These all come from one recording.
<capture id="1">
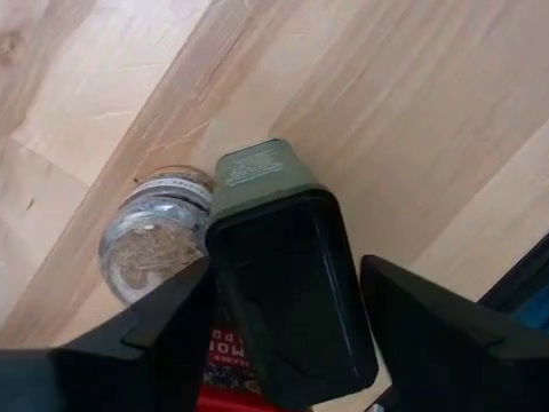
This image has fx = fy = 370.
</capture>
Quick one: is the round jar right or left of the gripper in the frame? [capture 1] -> Left.
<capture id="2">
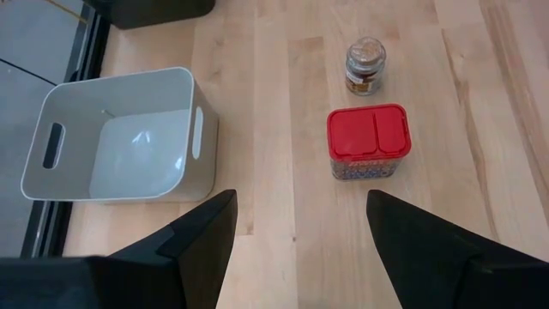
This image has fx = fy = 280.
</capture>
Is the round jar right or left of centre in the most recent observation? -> Right.
